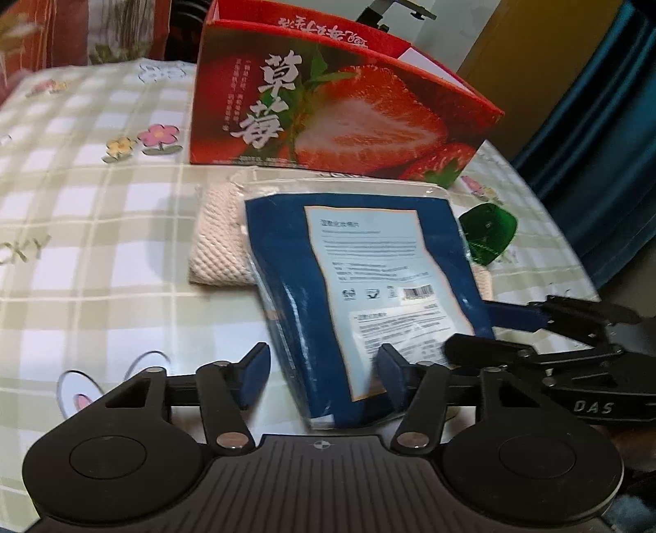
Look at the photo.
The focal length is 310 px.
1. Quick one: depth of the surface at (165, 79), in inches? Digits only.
12.3
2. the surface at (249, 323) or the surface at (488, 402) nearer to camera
surface at (488, 402)
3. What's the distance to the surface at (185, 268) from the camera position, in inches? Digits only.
7.3
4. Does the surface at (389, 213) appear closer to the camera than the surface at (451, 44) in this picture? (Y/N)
Y
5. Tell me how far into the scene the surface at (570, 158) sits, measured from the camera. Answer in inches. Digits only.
25.1
